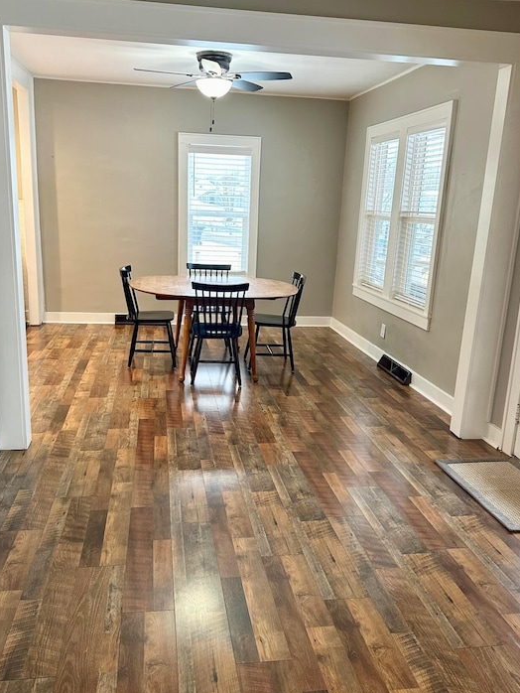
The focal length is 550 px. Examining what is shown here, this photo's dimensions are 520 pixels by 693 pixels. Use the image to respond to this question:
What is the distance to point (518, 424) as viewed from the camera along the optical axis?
349 centimetres

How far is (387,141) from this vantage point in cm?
536

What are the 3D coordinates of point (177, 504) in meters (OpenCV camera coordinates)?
(-0.42, 0.80, 2.79)

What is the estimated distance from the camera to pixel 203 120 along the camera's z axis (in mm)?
6137

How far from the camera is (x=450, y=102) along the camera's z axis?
417 centimetres

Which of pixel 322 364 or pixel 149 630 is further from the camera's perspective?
pixel 322 364

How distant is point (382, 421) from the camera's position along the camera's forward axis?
13.2ft

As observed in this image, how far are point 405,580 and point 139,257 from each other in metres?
4.97

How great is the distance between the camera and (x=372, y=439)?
371cm

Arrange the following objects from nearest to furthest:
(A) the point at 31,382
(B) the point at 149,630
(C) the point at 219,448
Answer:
1. (B) the point at 149,630
2. (C) the point at 219,448
3. (A) the point at 31,382

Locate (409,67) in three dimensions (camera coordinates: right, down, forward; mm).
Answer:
(1279, -2396, 4757)

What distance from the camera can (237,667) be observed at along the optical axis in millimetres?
1823

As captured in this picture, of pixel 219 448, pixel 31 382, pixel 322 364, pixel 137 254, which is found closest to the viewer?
pixel 219 448

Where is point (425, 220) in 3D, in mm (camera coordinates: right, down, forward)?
(1381, -1051, 4655)

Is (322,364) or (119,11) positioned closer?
(119,11)

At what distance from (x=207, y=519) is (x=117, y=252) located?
435cm

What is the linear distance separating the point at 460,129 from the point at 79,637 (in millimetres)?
4000

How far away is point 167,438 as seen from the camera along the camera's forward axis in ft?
11.7

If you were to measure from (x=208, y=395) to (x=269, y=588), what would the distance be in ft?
7.53

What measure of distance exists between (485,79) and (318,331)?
137 inches

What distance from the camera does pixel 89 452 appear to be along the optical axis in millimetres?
3311

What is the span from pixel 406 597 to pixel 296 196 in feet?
16.8
